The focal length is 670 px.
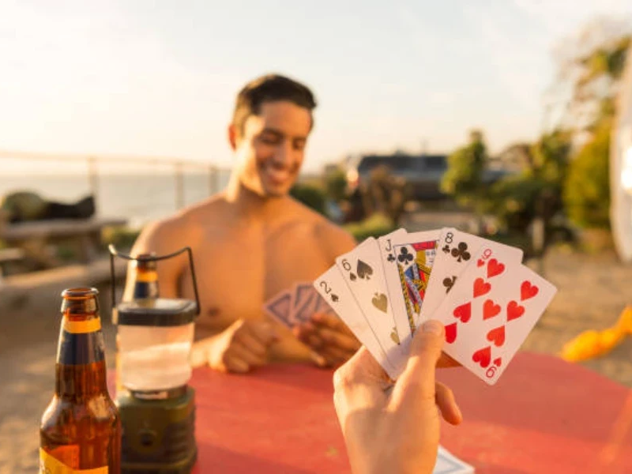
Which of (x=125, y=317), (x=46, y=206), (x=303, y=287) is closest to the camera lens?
(x=125, y=317)

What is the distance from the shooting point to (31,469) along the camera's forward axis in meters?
3.22

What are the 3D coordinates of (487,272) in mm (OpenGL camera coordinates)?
(224, -47, -870)

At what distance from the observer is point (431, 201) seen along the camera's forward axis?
1935 cm

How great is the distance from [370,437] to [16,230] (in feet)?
20.5

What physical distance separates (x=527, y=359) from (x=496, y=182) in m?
9.57

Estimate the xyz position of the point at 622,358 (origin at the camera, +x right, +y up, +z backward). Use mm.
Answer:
(2304, -910, -4999)

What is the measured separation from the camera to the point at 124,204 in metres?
53.8

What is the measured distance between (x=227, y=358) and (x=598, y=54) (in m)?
16.6

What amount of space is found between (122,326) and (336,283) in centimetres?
45

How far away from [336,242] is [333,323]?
411 mm

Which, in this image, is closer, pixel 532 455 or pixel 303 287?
pixel 532 455

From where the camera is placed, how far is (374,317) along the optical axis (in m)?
0.84

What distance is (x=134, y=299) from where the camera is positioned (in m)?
1.21

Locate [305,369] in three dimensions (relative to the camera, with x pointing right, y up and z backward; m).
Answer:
(-0.03, -0.36, -1.82)

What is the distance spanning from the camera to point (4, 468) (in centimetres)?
322

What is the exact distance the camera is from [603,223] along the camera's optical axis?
10.2 meters

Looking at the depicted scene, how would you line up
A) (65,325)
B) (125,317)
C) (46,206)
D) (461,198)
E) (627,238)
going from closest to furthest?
(65,325) < (125,317) < (627,238) < (46,206) < (461,198)

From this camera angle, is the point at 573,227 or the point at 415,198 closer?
the point at 573,227

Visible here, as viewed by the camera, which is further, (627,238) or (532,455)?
(627,238)

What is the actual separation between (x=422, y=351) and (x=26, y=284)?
224 inches

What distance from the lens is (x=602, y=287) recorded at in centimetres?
767

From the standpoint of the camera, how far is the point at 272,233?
1.97m
